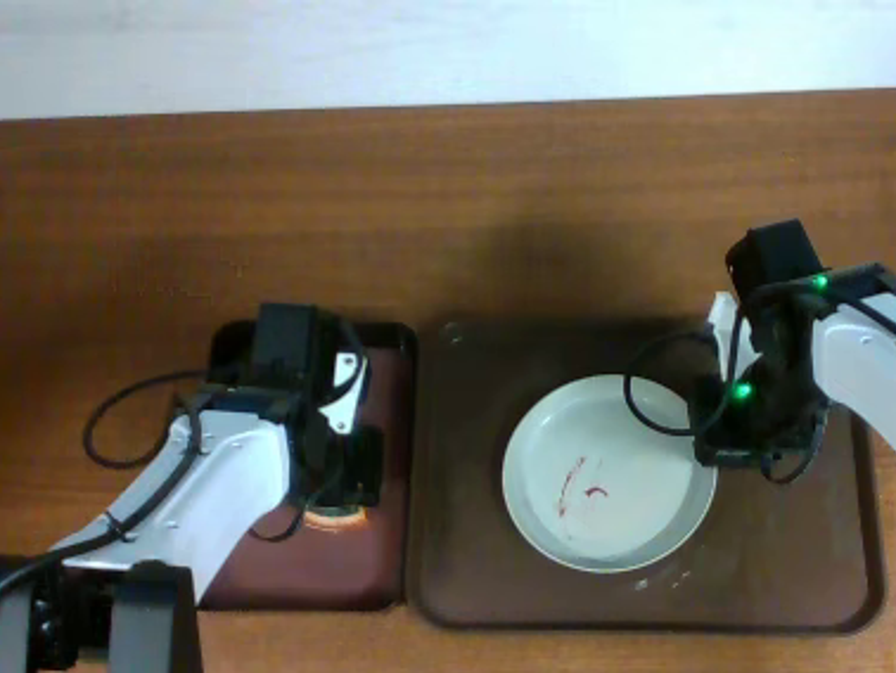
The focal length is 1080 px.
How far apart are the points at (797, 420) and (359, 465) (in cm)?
33.5
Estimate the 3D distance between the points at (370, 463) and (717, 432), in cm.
26.7
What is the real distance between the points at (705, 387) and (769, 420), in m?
0.064
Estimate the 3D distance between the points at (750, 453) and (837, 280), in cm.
18.8
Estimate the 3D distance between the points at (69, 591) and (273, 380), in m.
0.262
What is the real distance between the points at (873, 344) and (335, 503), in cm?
42.7
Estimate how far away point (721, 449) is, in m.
0.816
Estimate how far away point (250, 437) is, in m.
0.616
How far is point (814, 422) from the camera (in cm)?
85.1
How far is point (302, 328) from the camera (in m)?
0.731
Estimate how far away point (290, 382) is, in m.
0.725
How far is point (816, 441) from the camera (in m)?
0.844
